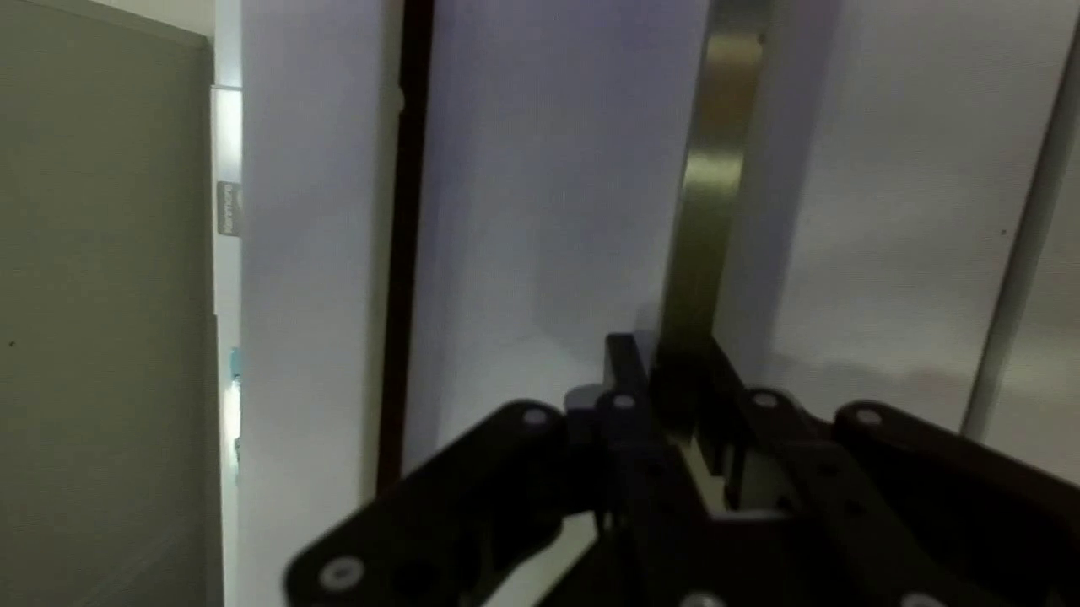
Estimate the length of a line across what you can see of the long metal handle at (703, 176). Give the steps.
Physical size: about 1.3 cm
Edges: (684, 173), (739, 183)
Size in pixels = sqrt((739 - 684)^2 + (183 - 173)^2) = 56 px
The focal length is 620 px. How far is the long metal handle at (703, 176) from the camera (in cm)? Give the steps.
Distance from the camera = focal length * physical size / size in pixels = 620 * 1.3 / 56 = 14.4 cm
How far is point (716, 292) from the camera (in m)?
0.15
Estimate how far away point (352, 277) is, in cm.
15.6
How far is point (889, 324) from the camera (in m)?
0.16
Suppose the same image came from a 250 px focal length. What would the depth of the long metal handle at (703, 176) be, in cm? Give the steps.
Distance from the camera = focal length * physical size / size in pixels = 250 * 1.3 / 56 = 5.8 cm
